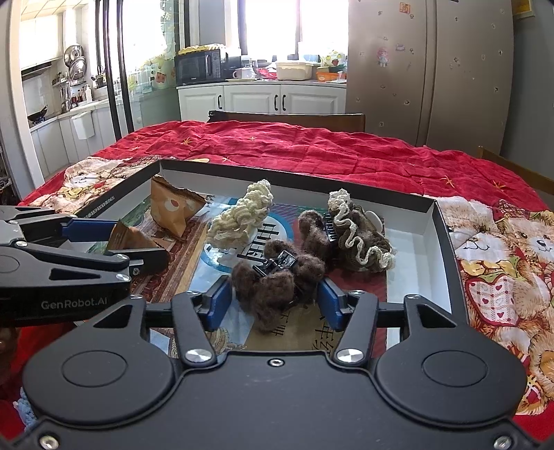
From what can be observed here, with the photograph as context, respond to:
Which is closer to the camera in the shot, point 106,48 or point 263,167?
point 263,167

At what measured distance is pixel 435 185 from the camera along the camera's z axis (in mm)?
313

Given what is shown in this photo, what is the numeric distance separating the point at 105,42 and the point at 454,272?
206.1 cm

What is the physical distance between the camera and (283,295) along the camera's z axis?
0.451 feet

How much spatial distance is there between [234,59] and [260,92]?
18.16 inches

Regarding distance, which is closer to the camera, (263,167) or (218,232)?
(218,232)

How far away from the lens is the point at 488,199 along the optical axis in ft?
0.91

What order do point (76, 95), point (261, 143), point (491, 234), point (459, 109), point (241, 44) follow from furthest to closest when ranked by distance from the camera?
point (76, 95) > point (241, 44) > point (459, 109) > point (261, 143) > point (491, 234)

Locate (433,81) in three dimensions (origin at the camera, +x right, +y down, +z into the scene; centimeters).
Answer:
(76.8, -66.4, 95.0)

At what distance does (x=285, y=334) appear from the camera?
0.477ft

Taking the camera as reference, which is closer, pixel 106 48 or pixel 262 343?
pixel 262 343

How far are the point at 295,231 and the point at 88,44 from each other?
424.3cm

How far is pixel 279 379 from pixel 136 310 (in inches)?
2.05

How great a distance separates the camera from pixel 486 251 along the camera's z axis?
0.643 feet

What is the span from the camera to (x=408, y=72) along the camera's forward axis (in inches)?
38.57

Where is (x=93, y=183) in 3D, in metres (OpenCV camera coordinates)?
(-0.306, -0.058, 0.353)

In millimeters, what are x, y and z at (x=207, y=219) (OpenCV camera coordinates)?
(-66, 1, 244)

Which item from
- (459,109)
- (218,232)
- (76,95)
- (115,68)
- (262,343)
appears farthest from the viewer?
(76,95)

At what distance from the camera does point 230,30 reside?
1.80m

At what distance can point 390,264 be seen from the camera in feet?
0.56

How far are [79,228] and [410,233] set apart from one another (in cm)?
28.4

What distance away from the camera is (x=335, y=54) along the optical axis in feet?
5.04

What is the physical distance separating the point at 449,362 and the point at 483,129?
145.3cm
